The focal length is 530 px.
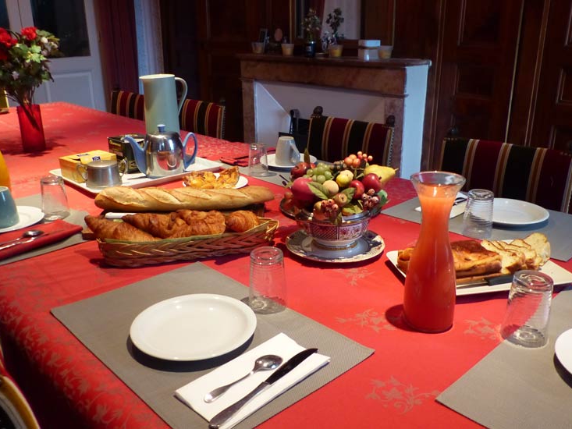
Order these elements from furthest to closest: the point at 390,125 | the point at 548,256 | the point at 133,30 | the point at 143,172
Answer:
the point at 133,30
the point at 390,125
the point at 143,172
the point at 548,256

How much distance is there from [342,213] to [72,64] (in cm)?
444

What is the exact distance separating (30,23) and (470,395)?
485 centimetres

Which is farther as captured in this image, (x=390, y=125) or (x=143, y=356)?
(x=390, y=125)

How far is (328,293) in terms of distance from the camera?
979 mm

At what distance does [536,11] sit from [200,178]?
206 centimetres

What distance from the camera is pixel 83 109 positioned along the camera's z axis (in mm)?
2942

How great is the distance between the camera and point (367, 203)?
41.7 inches

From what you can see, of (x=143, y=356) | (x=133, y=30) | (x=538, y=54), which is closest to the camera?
(x=143, y=356)

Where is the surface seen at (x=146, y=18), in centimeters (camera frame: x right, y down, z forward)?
(-131, -184, 499)

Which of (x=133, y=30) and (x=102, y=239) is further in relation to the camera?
(x=133, y=30)

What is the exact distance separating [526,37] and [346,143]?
1.30 metres

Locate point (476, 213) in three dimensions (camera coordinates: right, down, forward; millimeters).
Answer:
(431, -3, 1208)

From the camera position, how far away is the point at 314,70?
3.51 meters

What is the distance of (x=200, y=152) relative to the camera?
2010 millimetres

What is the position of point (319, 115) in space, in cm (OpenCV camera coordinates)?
(14, -42, 223)

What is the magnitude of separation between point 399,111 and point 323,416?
8.63 feet

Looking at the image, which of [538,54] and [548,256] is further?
[538,54]

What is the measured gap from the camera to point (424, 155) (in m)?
3.26

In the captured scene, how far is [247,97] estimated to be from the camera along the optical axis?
4.08 metres

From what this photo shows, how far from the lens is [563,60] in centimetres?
261

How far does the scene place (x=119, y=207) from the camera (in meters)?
1.27

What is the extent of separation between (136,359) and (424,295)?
0.45 metres
